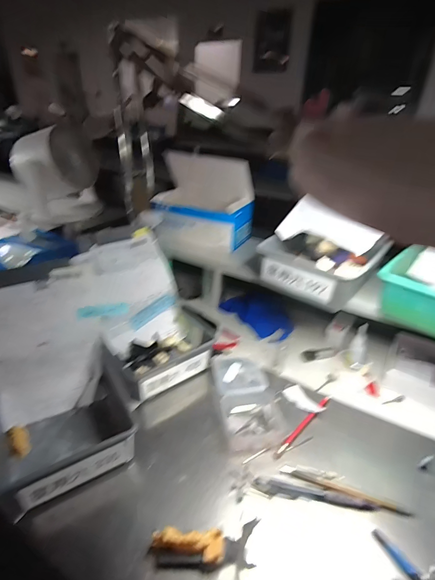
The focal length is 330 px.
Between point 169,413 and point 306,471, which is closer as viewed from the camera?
point 306,471

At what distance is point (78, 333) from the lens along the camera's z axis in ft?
1.594

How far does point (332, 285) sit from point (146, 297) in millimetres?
316

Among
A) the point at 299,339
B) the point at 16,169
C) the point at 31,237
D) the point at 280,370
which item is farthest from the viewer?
the point at 31,237

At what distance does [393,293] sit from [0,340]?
54.1 centimetres

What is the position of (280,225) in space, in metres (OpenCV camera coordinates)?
(0.106, -0.108, 0.549)

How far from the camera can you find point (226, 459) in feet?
1.373

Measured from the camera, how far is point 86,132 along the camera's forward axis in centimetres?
80.9

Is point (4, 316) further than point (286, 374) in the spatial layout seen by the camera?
No

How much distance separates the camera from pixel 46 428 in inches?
18.06

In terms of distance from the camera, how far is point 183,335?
0.611m

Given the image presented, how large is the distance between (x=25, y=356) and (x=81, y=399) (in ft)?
0.336

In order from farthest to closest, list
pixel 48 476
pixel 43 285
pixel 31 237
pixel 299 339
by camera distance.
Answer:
pixel 31 237 → pixel 299 339 → pixel 43 285 → pixel 48 476

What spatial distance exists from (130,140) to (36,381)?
466mm

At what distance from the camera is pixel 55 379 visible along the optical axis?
0.477 metres

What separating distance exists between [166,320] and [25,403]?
25.9cm

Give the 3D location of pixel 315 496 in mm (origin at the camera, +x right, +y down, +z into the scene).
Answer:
(112, 237, 376)

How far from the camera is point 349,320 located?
64.8 centimetres

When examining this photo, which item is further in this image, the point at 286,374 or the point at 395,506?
the point at 286,374

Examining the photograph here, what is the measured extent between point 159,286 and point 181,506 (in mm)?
346

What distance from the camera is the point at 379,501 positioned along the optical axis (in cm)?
38.2

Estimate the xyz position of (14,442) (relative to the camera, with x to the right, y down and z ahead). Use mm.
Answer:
(-262, 196, 423)

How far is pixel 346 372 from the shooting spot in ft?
1.809
